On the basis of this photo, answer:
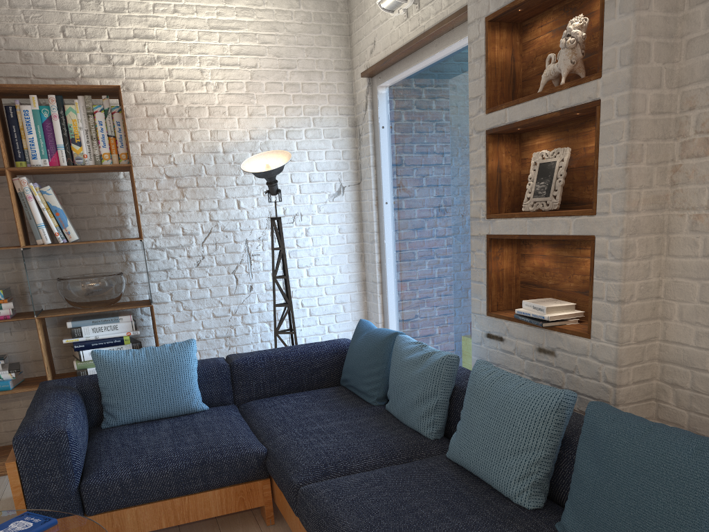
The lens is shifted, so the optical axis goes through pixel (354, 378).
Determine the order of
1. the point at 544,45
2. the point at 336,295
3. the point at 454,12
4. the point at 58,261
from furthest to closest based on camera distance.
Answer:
the point at 336,295, the point at 58,261, the point at 454,12, the point at 544,45

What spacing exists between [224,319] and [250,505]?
1905 millimetres

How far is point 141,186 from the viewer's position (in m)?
3.95

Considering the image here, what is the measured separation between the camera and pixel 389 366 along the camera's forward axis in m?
3.14

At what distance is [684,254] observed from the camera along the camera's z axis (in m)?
2.00

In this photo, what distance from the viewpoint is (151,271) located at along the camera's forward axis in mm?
4086

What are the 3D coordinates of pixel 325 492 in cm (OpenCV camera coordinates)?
(-11, 42, 222)

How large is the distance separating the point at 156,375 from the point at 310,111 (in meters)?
2.28

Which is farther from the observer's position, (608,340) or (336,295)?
(336,295)

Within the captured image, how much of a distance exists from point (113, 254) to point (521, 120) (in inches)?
109

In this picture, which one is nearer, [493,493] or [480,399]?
[493,493]

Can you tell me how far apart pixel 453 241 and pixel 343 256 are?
3.99ft

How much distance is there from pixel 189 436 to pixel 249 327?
1668 millimetres

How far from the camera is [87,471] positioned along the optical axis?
2.61m

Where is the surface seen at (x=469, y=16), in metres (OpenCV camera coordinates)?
(0.50, -1.56, 2.61)

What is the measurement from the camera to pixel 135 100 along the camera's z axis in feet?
12.6

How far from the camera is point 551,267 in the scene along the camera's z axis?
2618mm

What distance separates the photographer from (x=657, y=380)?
218 cm

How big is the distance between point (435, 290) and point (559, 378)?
5.13 ft

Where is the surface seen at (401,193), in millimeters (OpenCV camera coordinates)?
(315, -1248, 4075)

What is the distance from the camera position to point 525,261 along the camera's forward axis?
2777 mm

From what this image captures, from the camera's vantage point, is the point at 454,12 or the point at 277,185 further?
the point at 277,185

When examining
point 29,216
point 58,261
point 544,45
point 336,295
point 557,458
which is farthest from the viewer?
point 336,295
